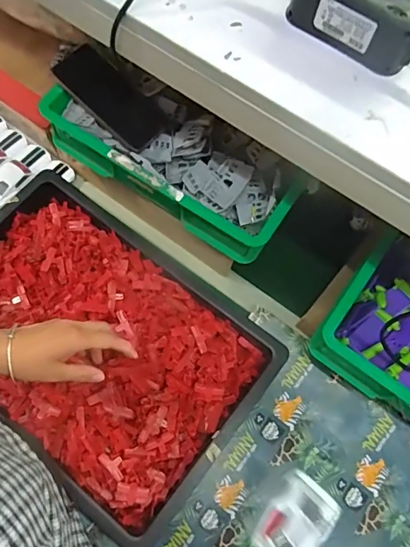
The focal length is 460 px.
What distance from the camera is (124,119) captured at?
0.667 meters

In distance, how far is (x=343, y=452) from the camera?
0.658 m

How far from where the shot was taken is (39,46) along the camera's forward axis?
2.541 feet

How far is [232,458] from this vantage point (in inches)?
25.17

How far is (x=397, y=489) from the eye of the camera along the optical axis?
64.3cm

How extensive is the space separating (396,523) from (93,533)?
1.354 ft

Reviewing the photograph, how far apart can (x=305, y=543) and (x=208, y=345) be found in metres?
0.261

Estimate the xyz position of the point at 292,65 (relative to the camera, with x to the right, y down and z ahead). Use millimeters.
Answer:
(80, -193, 437)

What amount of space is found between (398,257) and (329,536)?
1.299 feet

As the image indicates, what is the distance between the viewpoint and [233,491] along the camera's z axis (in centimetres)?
62.4

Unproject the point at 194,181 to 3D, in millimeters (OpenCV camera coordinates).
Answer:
(-16, -123, 618)

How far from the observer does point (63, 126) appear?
63.1 centimetres

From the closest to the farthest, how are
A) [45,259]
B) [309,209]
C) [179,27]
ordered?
[179,27], [45,259], [309,209]

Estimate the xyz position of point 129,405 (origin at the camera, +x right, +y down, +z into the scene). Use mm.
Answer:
(-99, 173, 586)

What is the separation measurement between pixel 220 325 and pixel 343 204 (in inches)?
17.88

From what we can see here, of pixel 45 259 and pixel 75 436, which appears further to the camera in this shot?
pixel 45 259

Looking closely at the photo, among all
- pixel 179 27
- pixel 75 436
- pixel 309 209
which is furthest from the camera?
pixel 309 209

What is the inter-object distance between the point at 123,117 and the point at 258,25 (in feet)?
0.902

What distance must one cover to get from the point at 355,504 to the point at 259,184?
1.516 feet

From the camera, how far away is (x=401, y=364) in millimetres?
599

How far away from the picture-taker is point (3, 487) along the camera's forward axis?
0.308 meters

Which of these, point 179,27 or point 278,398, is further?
point 278,398

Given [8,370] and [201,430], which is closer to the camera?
[8,370]
